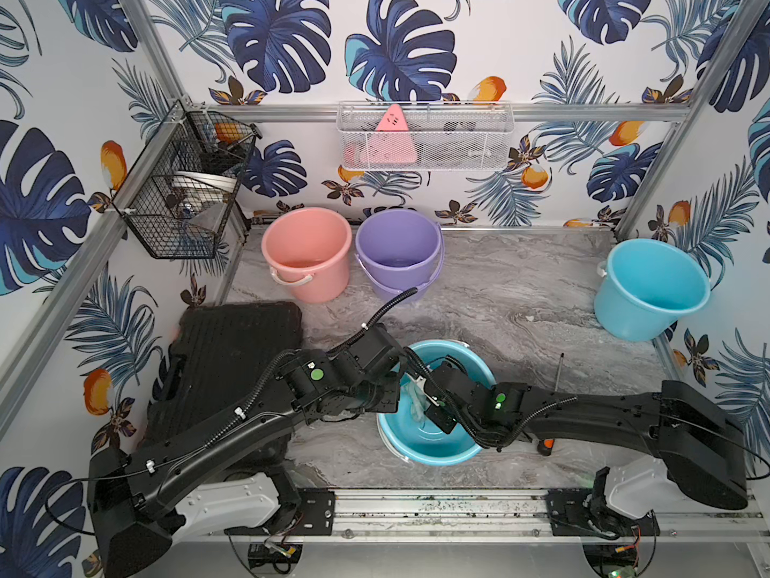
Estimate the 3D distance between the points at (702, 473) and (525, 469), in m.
0.44
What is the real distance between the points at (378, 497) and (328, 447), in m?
0.14
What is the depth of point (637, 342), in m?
1.00
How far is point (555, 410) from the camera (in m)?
0.54
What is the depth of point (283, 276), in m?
0.99
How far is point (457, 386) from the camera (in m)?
0.62
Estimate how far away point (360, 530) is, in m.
0.75
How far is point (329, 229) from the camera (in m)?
1.01
